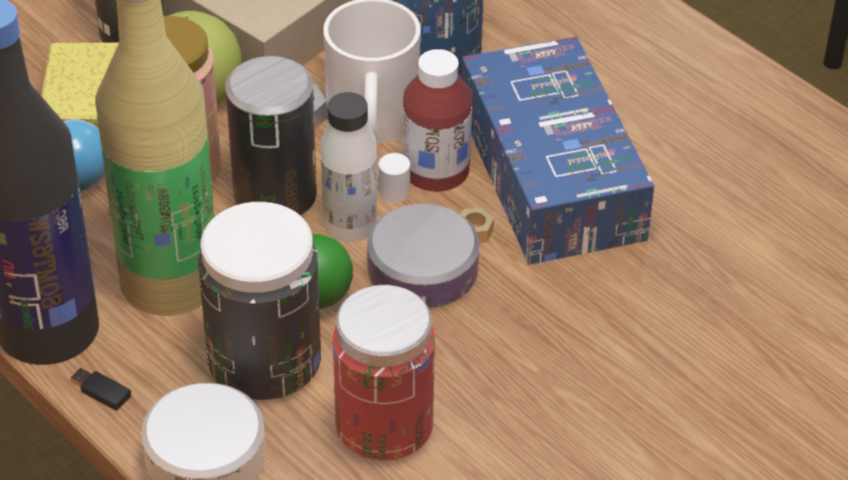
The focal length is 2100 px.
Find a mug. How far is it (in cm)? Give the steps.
Location: (373, 76)
Opposite edges: (325, 72), (418, 72)
Span in pixels = 418 − 325 = 93 px
Real span ≈ 7.4 cm
Depth = focal length × real span / span in pixels = 2100 × 7.4 / 93 = 167.1 cm
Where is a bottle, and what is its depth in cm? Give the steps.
Location: (437, 124)
Opposite edges: (403, 120), (470, 120)
Span in pixels = 470 − 403 = 67 px
Real span ≈ 5.2 cm
Depth = focal length × real span / span in pixels = 2100 × 5.2 / 67 = 163.0 cm
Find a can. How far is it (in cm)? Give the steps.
Location: (204, 435)
Opposite edges: (142, 431), (264, 431)
Span in pixels = 264 − 142 = 122 px
Real span ≈ 8.4 cm
Depth = focal length × real span / span in pixels = 2100 × 8.4 / 122 = 144.6 cm
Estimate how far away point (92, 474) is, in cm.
259.7
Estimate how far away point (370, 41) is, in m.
1.73
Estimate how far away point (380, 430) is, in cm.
145.1
